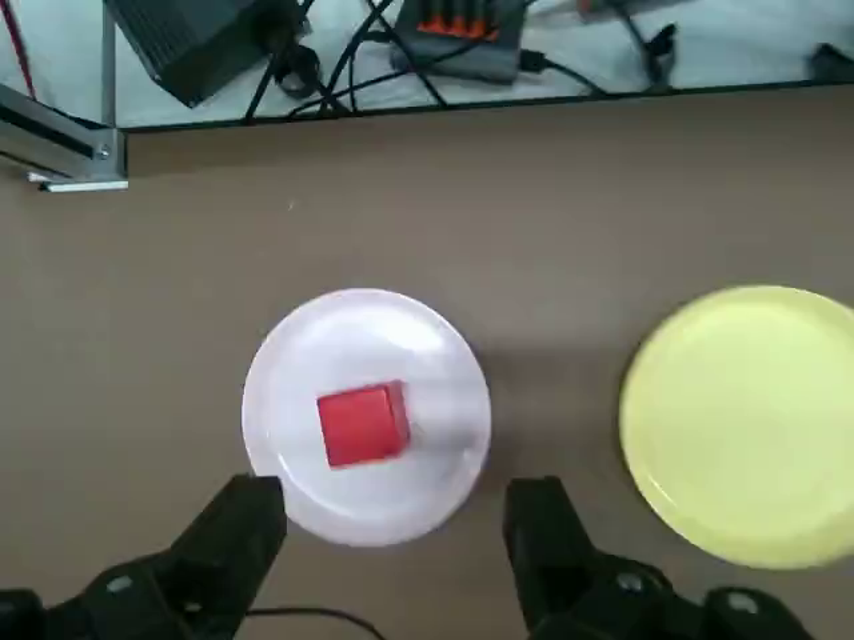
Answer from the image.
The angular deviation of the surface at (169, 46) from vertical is 88°.
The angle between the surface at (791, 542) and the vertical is 66°.
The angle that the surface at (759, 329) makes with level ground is 1°.
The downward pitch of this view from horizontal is 83°.
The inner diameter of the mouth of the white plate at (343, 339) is 0.17m.
